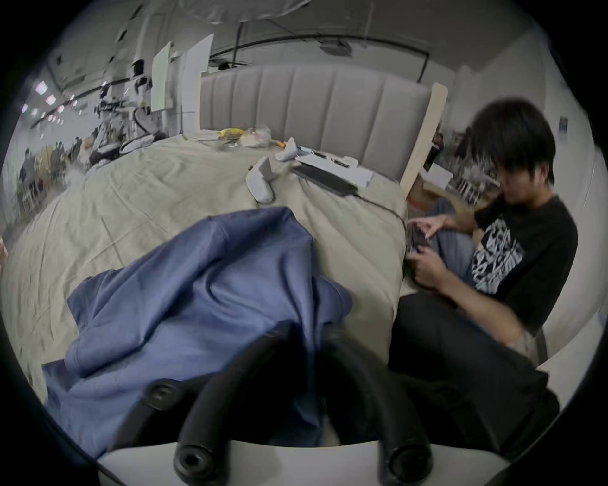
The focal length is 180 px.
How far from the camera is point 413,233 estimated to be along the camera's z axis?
0.532 metres

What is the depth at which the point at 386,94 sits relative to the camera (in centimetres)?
39.8

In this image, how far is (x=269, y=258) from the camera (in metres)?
0.148

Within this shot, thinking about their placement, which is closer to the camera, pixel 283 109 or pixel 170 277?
pixel 170 277

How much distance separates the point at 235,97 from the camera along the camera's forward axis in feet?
2.020

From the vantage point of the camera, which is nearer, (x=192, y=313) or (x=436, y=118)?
(x=192, y=313)

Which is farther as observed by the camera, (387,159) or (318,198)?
(387,159)

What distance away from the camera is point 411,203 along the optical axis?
167.0cm

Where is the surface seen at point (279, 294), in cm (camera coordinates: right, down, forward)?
(-1.7, 3.5, 12.2)

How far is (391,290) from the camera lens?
0.631 ft

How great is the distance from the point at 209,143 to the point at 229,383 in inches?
29.34

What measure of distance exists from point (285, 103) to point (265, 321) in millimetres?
741

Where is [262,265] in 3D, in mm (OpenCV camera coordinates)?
(-33, 17, 142)

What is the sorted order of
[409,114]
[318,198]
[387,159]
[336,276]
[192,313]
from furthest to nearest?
[387,159], [409,114], [318,198], [336,276], [192,313]

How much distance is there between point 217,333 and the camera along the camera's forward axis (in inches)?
4.46

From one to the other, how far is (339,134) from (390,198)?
0.315 metres

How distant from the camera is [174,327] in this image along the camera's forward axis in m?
0.108

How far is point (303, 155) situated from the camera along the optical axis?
1.804ft

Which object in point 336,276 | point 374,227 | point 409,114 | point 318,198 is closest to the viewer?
point 336,276

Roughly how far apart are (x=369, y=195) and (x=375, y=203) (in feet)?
0.142

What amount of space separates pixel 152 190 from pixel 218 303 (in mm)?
338

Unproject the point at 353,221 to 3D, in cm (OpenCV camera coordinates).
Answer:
(8.4, -3.8, 29.6)

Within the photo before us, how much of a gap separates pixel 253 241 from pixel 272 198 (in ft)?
0.505
